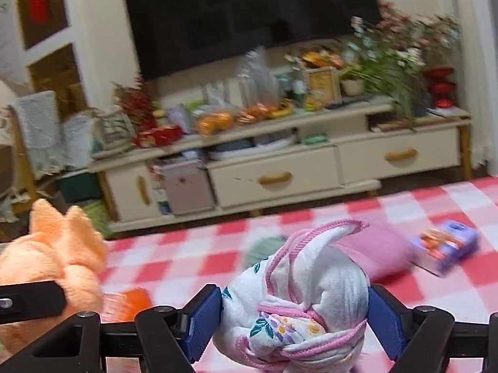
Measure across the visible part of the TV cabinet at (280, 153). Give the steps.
Real span ~ 34.1 cm
Edge pixels: (275, 119), (289, 204)
Span in pixels = sqrt((289 - 275)**2 + (204 - 119)**2) = 86 px
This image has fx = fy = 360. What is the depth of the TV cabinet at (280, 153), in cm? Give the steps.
Distance from the camera = focal length * real span / span in pixels = 360 * 34.1 / 86 = 142.7 cm
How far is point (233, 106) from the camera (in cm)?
149.7
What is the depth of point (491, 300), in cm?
28.5
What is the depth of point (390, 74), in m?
1.38
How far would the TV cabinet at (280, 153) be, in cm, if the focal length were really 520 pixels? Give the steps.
Distance from the camera = focal length * real span / span in pixels = 520 * 34.1 / 86 = 206.2 cm
